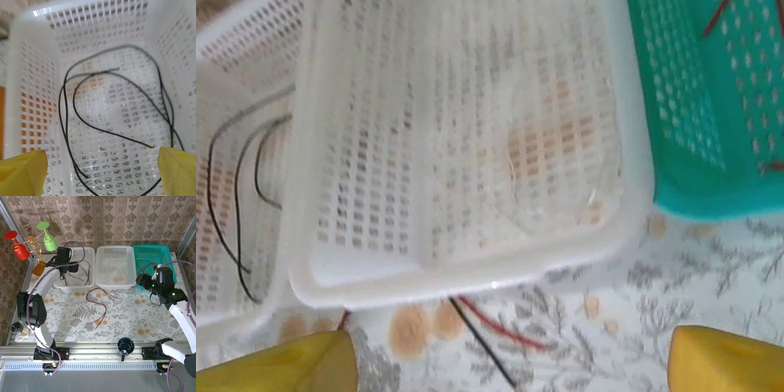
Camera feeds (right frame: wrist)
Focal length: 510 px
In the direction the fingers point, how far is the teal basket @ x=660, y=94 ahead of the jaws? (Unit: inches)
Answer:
7.5 inches
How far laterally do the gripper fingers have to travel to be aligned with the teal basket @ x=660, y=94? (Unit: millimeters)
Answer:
right 82 millimeters
